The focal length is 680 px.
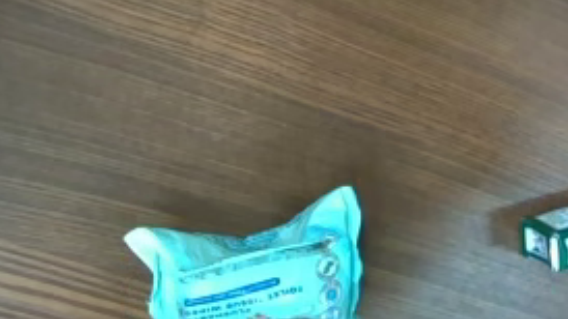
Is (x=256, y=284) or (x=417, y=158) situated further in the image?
(x=417, y=158)

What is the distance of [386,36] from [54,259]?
0.220 meters

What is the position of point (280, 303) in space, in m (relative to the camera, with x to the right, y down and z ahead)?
(-0.002, 0.073, 0.339)

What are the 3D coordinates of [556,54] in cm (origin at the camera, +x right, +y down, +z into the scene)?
(17.0, -6.5, 42.8)

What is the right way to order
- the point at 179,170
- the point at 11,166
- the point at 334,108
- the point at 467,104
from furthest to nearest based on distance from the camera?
the point at 467,104, the point at 334,108, the point at 179,170, the point at 11,166

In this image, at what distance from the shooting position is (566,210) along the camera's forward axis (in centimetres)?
43.2

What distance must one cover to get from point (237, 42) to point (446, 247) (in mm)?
179

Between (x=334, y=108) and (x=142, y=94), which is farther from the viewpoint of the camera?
(x=334, y=108)

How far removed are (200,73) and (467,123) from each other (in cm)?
16.6

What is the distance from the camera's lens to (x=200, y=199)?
36.4 centimetres

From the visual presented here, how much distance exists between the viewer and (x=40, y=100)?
33.3 cm

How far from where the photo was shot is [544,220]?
421 mm

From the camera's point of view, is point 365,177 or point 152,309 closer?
point 152,309

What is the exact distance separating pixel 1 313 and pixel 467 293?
10.77 inches

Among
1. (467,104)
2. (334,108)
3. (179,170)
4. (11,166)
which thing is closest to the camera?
(11,166)

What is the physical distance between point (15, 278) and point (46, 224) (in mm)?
32

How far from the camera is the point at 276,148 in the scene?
0.375 metres

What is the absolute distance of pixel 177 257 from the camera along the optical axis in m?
0.323

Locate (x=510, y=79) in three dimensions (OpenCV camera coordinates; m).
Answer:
(0.138, -0.049, 0.419)

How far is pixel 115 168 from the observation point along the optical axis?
13.70 inches

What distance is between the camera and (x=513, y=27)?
16.39 inches

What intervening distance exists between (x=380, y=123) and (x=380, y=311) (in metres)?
0.113

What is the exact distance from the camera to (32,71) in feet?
1.085
